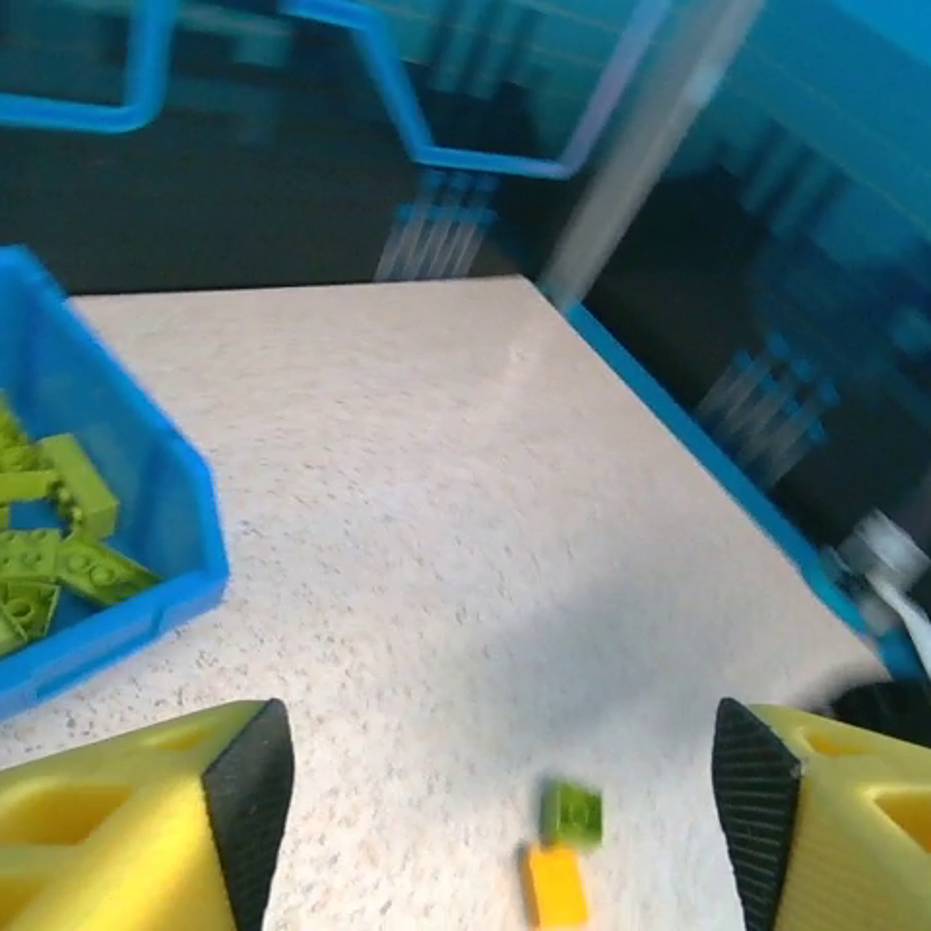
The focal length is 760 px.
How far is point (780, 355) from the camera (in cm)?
81.4
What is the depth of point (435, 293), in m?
0.85
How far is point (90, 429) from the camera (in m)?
0.46
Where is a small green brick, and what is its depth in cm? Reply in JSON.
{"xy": [573, 819], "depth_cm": 45.1}
